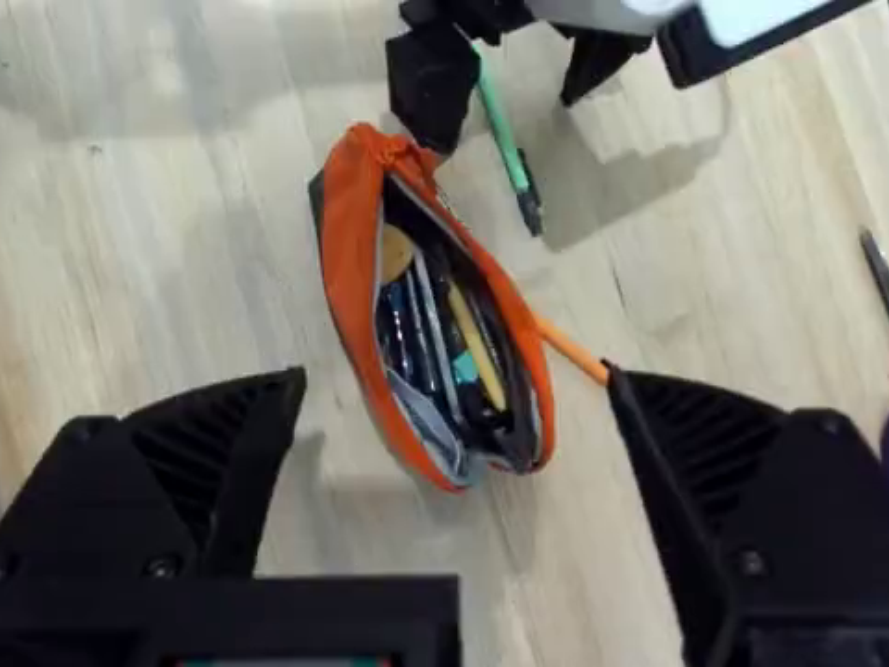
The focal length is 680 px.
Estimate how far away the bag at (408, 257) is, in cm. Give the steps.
Real size ≈ 21.8 cm
Edges: (355, 127), (493, 465)
Size in pixels = sqrt((493 - 355)^2 + (465 - 127)^2) = 365 px
Depth = focal length * real size / size in pixels = 680 * 21.8 / 365 = 40.6 cm
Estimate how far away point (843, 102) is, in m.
0.544
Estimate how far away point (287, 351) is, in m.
0.431
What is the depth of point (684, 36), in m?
0.254
